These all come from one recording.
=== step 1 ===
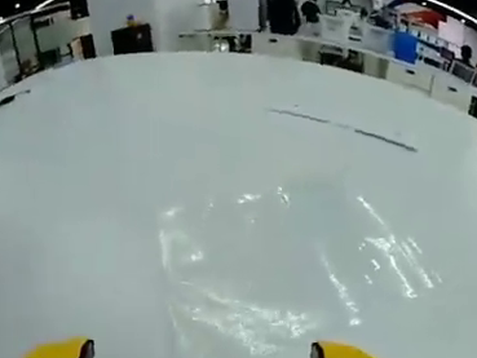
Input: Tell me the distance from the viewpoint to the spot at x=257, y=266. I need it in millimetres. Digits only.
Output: 208
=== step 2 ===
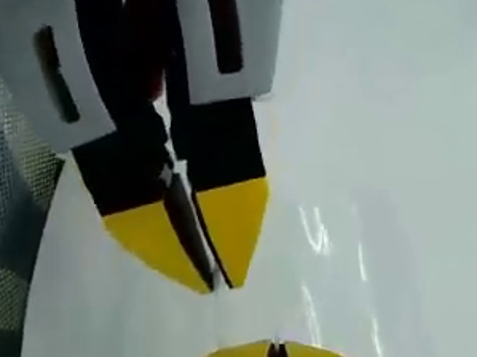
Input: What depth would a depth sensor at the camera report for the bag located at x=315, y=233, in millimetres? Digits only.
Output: 256
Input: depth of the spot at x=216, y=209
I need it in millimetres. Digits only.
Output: 101
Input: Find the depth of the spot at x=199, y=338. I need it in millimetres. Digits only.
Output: 199
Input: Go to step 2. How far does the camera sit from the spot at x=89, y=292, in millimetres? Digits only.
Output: 196
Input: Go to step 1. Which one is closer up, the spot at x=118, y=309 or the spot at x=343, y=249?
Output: spot at x=118, y=309
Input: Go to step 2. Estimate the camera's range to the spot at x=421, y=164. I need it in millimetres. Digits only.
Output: 326
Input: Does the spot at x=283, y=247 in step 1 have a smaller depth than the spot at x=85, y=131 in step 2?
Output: No.
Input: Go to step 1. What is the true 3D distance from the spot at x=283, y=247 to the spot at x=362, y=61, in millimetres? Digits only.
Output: 4458
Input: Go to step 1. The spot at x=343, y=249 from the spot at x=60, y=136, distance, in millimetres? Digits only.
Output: 478
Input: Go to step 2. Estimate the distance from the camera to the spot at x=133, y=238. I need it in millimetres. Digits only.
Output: 105
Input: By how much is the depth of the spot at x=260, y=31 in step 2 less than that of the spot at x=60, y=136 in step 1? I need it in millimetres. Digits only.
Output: 338
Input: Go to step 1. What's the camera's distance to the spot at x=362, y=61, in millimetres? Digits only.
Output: 3727
